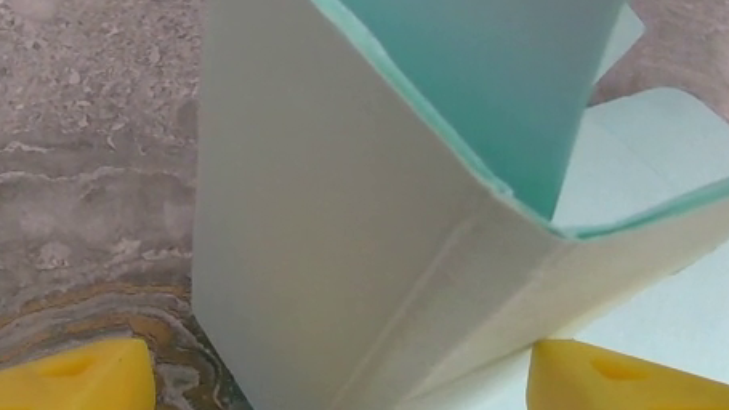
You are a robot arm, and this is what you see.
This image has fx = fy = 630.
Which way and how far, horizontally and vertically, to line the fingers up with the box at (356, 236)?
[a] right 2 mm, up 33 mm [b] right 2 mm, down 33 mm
a

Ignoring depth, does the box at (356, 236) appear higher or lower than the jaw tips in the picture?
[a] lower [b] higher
b

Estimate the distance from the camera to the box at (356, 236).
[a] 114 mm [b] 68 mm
b

